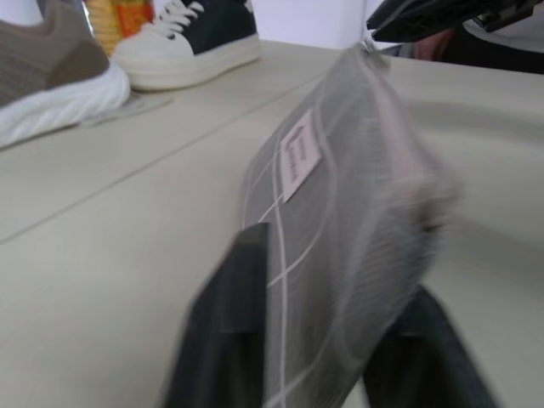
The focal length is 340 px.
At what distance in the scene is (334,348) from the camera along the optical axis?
0.06 meters

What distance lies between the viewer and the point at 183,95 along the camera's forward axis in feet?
1.41

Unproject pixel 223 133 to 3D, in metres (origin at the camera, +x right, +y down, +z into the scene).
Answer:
(-0.048, -0.072, 0.333)

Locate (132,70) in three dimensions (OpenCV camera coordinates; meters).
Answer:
(-0.172, -0.165, 0.408)

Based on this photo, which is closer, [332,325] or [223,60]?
[332,325]

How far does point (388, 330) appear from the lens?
62 mm

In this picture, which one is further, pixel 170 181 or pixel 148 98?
pixel 148 98

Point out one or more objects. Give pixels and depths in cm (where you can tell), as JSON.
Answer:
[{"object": "small label", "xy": [299, 155], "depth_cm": 13.0}, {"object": "fabric", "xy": [340, 221]}]

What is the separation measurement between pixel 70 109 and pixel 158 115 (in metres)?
0.09

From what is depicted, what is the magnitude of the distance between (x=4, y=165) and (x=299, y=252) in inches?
12.24

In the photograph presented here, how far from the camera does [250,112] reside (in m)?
0.38

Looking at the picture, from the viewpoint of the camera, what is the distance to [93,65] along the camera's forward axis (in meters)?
0.35

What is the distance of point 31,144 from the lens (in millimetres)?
319

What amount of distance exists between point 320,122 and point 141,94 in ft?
1.21

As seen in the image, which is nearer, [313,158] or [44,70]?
[313,158]

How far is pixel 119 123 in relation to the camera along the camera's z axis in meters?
0.36

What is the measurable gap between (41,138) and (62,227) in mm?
168

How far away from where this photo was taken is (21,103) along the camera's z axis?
1.003 ft
